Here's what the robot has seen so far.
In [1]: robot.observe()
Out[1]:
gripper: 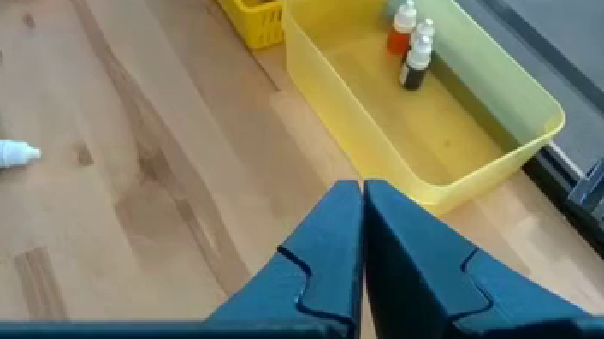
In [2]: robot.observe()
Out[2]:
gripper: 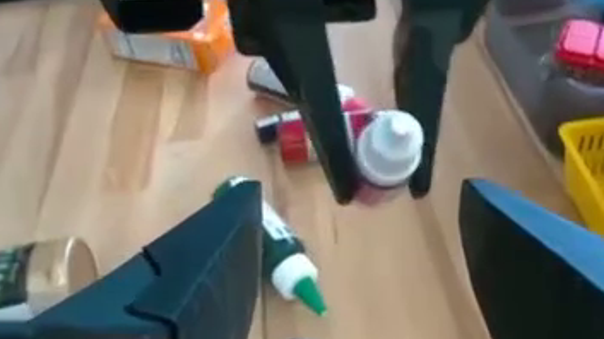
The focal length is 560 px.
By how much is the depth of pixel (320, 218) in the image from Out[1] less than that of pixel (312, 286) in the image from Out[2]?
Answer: 27.3 cm
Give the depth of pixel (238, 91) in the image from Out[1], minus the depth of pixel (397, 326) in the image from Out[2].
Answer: 6.4 cm
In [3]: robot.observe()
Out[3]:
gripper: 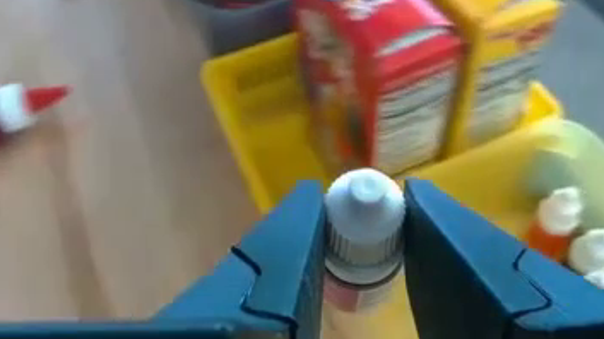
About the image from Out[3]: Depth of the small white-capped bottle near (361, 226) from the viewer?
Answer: 9.7 cm
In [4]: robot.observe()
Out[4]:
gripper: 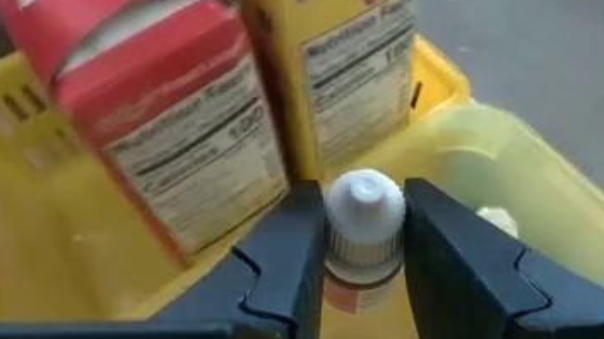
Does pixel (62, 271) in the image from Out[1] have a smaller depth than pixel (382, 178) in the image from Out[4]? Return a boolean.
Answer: False
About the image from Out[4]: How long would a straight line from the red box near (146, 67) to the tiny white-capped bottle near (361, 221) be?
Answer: 4.8 cm
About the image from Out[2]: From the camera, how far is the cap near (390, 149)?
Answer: 14.5 cm
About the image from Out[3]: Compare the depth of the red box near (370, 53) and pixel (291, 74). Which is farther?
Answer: Pixel (291, 74)
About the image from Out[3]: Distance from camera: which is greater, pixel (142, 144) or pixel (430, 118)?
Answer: Pixel (142, 144)
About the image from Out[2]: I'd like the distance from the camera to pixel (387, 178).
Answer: 15.3 cm
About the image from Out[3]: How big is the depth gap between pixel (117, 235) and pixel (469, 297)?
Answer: 23.0 cm
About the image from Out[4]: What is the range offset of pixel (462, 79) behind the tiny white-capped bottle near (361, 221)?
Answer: 7.4 cm
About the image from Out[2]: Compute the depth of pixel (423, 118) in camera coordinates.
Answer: 16.7 cm
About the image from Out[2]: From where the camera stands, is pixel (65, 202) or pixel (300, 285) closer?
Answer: Pixel (300, 285)
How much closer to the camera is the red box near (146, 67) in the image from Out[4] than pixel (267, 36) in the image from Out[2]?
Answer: 8.5 cm
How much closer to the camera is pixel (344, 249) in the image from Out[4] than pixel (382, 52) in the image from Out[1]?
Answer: 36.0 cm
